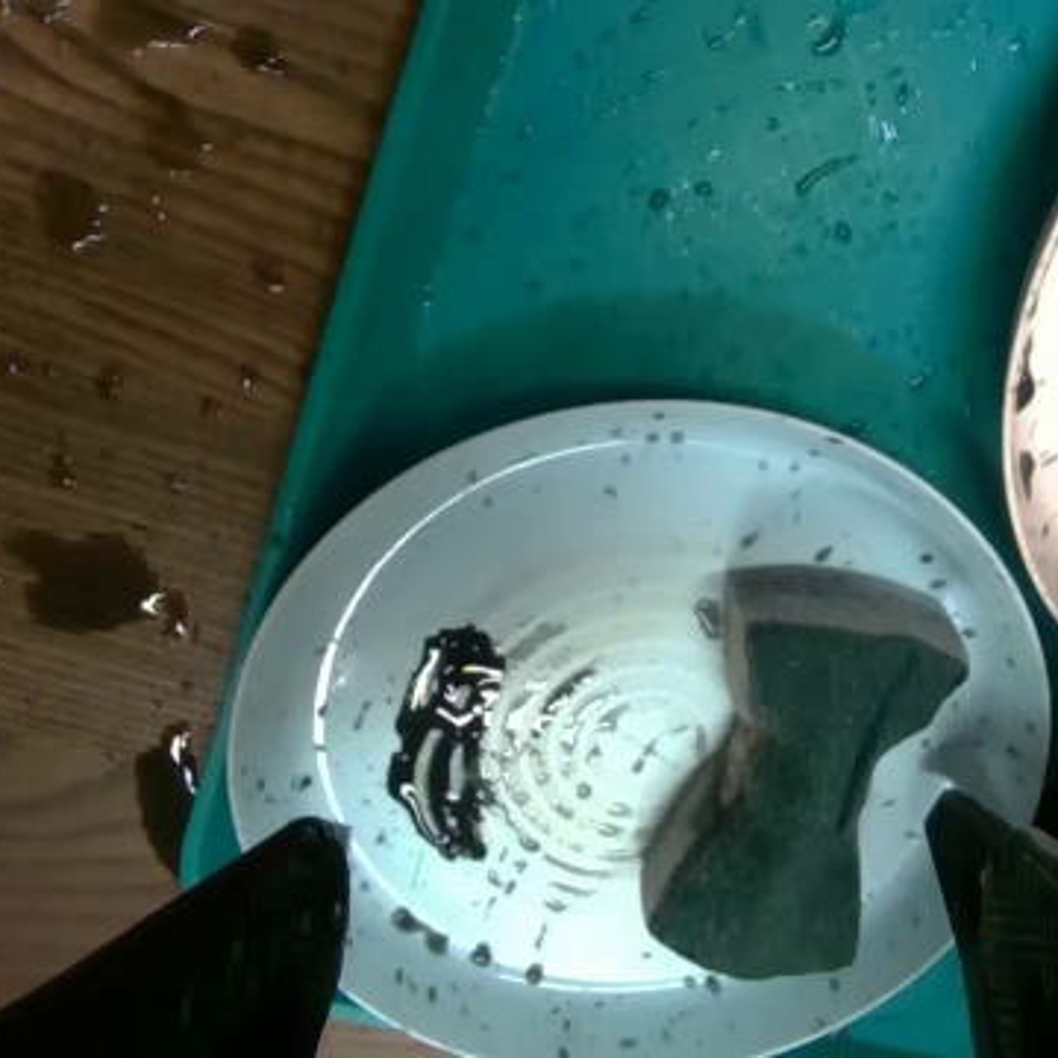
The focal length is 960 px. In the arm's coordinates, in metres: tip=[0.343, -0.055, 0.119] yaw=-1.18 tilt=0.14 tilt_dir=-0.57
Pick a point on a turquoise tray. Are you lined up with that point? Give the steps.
Turquoise tray: pixel (712, 195)
Where the gripper would land: (596, 483)
Gap right in the picture ≈ 0.024 m
Gap up in the picture ≈ 0.059 m
Picture right, in the arm's axes = (cos(yaw), sin(yaw)) = (cos(-1.18), sin(-1.18)) = (0.381, -0.925)
Picture up, in the arm's axes = (-sin(yaw), cos(yaw)) = (0.925, 0.381)
Move = gap right × picture right + gap up × picture up = 0.024 × (0.381, -0.925) + 0.059 × (0.925, 0.381) = (0.064, 0.000) m
New position = tip + move = (0.343, -0.055) + (0.064, 0.000) = (0.407, -0.055) m
Length of the move = √(0.064² + 0.000²) = 0.064 m
Lined up (within 0.02 m)? 0.064 ≥ 0.02, so no
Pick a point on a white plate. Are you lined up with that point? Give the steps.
White plate: pixel (562, 533)
Where the gripper would land: (596, 483)
Gap right in the picture ≈ -0.008 m
Gap up in the picture ≈ -0.012 m
Picture right, in the arm's axes = (cos(yaw), sin(yaw)) = (cos(-1.18), sin(-1.18)) = (0.381, -0.925)
Picture up, in the arm's axes = (-sin(yaw), cos(yaw)) = (0.925, 0.381)
Move = gap right × picture right + gap up × picture up = -0.008 × (0.381, -0.925) + (-0.012) × (0.925, 0.381) = (-0.014, 0.003) m
New position = tip + move = (0.343, -0.055) + (-0.014, 0.003) = (0.329, -0.052) m
Length of the move = √((-0.014)² + 0.003²) = 0.014 m
Lined up (within 0.02 m)? 0.014 < 0.02, so yes
